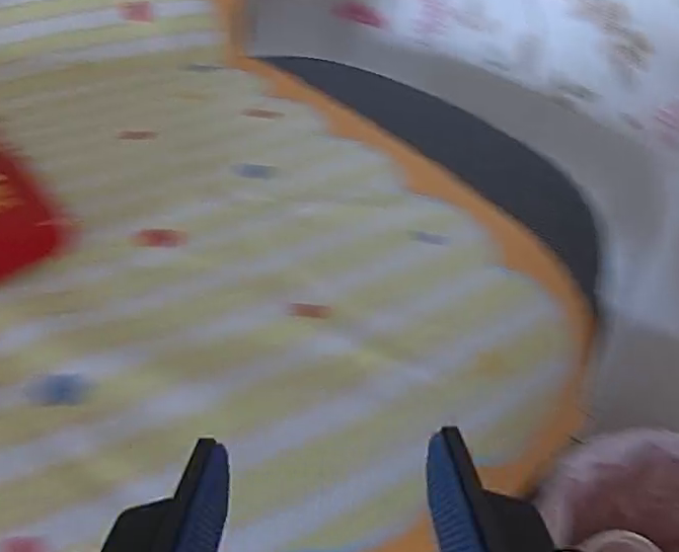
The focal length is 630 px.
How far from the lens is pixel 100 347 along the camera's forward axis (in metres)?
0.216

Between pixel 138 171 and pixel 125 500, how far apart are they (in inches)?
7.94

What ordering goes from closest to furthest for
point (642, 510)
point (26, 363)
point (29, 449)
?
1. point (29, 449)
2. point (26, 363)
3. point (642, 510)

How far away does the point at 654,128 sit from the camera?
575 millimetres

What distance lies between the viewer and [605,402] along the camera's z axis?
75.2 cm

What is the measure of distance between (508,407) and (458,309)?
0.154 ft

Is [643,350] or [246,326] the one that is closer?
[246,326]

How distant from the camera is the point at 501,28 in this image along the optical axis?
2.100 feet

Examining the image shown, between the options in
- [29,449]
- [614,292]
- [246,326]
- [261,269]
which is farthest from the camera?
[614,292]

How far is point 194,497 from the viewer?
0.094 meters

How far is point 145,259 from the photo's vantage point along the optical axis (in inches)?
10.34

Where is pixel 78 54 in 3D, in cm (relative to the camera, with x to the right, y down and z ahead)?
(-18.9, -16.4, 40.8)

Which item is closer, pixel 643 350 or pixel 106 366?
pixel 106 366

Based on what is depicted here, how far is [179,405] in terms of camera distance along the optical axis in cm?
20.3

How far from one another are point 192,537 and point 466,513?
0.043 metres

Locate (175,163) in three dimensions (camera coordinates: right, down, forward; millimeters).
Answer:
(-91, -63, 335)

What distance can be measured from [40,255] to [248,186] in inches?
4.63

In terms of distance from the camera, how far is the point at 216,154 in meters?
0.347

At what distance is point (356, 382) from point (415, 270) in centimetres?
7.3

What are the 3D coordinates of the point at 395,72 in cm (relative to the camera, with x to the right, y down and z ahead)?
(7.1, -25.6, 75.5)

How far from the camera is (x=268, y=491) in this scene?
19.1 cm

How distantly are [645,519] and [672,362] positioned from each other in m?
0.235
